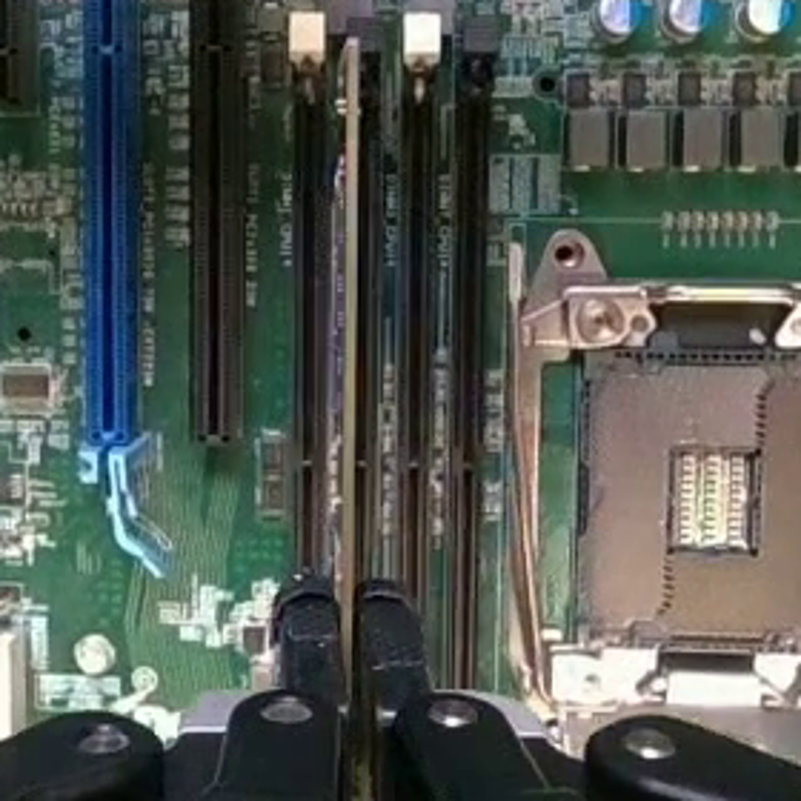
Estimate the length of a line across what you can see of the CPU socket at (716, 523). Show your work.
True span ≈ 8.2 cm
Edges: (713, 711), (721, 285)
Apparent span = √((721 - 713)² + (711 - 285)²) = 426 px
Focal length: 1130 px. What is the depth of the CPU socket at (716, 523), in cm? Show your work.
Depth = focal length · true span / apparent span = 1130 · 8.2 / 426 = 21.8 cm
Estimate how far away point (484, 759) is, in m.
0.099
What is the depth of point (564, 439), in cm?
21.7
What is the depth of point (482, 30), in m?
0.197
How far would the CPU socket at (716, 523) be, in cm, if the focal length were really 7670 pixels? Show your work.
Depth = focal length · true span / apparent span = 7670 · 8.2 / 426 = 147.6 cm
